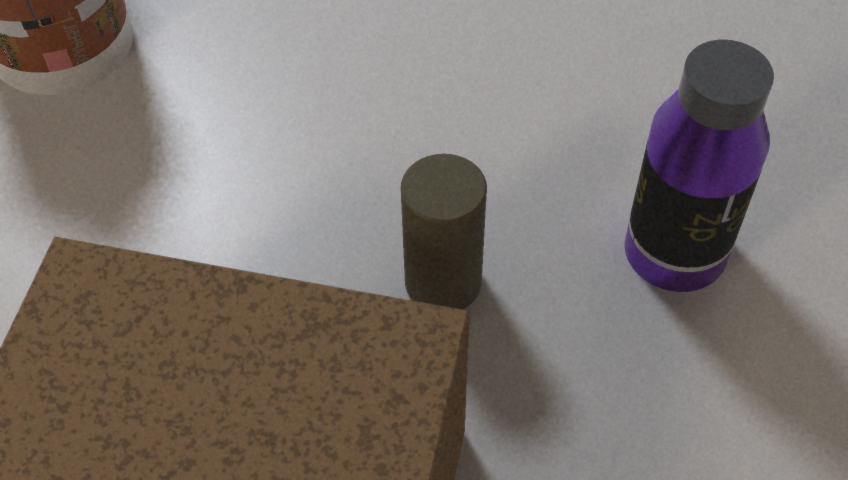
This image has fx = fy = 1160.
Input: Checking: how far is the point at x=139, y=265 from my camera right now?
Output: Somewhere near 37.1 centimeters.
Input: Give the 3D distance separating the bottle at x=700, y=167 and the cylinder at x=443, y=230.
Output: It's about 9.3 centimeters.
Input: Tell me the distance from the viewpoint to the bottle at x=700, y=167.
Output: Close to 40.5 centimeters.
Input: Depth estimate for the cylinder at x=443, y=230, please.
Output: Maybe 41.5 centimeters.
